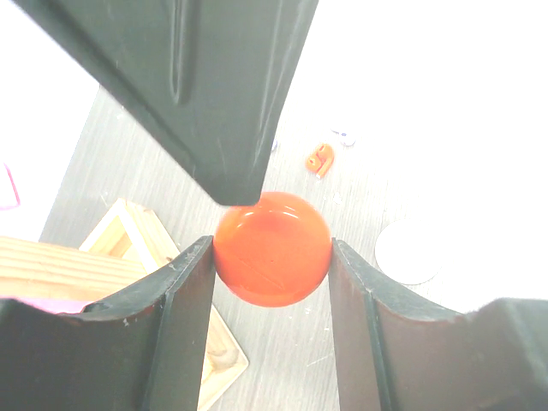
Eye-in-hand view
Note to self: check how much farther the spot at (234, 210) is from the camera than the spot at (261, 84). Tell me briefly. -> Close to 2.1 inches.
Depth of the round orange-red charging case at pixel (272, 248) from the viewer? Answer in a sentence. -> The round orange-red charging case at pixel (272, 248) sits about 5.0 inches away.
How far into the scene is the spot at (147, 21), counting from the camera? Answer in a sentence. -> Its depth is about 2.5 inches.
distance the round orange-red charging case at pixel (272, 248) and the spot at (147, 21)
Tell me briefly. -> About 3.3 inches apart.
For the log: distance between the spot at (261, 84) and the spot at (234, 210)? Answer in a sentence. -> My estimate is 2.5 inches.
